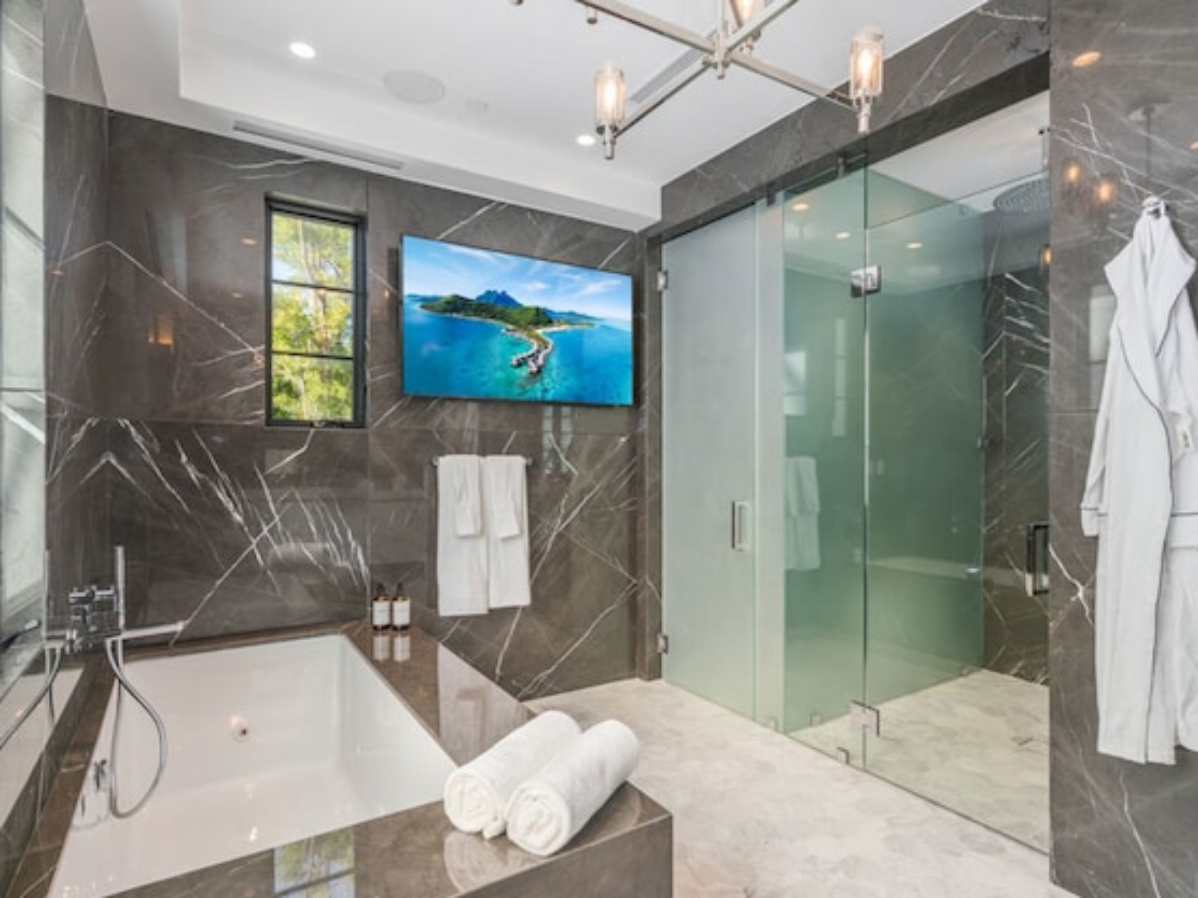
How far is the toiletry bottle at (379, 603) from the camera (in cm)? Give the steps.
Edges: (380, 582), (380, 630)
Actual size: about 21.0 cm
Size in the image = 630 - 582 = 48 px
Focal length: about 650 px
Distance = focal length * actual size / size in the image = 650 * 21.0 / 48 = 284.4 cm
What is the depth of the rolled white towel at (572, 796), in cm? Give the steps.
Edges: (513, 844), (630, 727)
Actual size: about 32.7 cm
Size in the image = sqrt((630 - 513)^2 + (844 - 727)^2) = 165 px
Distance = focal length * actual size / size in the image = 650 * 32.7 / 165 = 128.8 cm
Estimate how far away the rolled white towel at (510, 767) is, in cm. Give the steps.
Edges: (553, 710), (458, 830)
Actual size: about 32.1 cm
Size in the image = sqrt((553 - 458)^2 + (830 - 710)^2) = 153 px
Distance = focal length * actual size / size in the image = 650 * 32.1 / 153 = 136.4 cm
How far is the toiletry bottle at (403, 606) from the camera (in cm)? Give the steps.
Edges: (401, 582), (401, 630)
Actual size: about 20.8 cm
Size in the image = 630 - 582 = 48 px
Distance = focal length * actual size / size in the image = 650 * 20.8 / 48 = 281.7 cm
